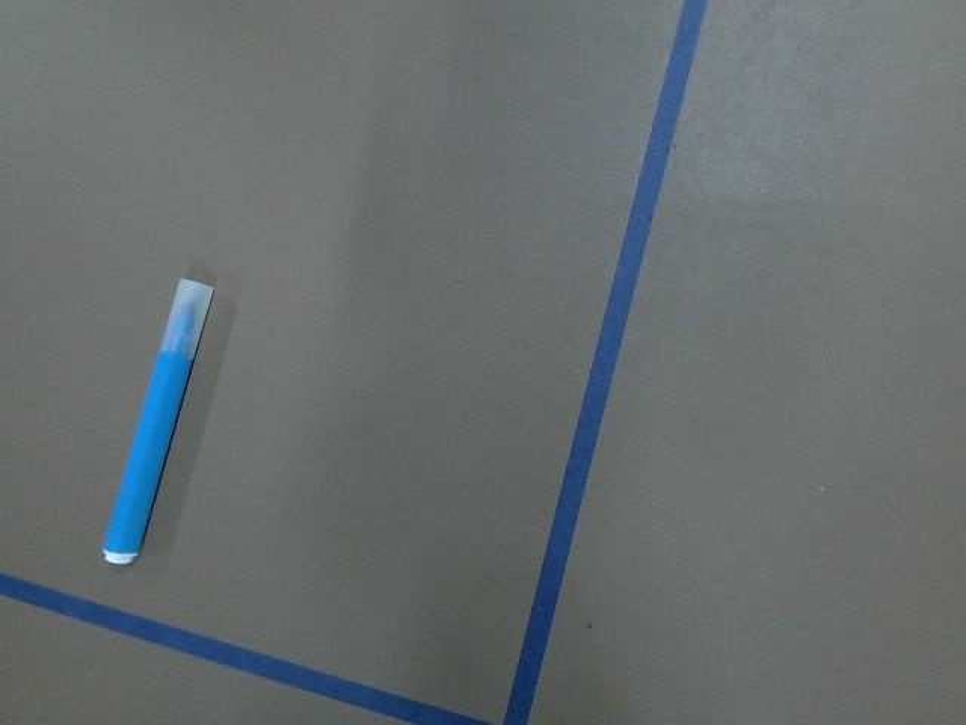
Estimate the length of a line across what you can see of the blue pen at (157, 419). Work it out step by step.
True size ≈ 13.2 cm
Opposite edges: (117, 562), (197, 282)
Apparent size = √((197 − 117)² + (562 − 282)²) = 291 px
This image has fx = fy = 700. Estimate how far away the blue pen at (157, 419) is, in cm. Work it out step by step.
Distance = focal length × true size ÷ apparent size = 700 × 13.2 ÷ 291 = 31.8 cm
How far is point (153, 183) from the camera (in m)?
0.34
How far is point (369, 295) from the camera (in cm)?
32.2
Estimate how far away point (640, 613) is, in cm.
30.0
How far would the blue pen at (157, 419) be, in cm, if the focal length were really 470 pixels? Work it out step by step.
Distance = focal length × true size ÷ apparent size = 470 × 13.2 ÷ 291 = 21.3 cm
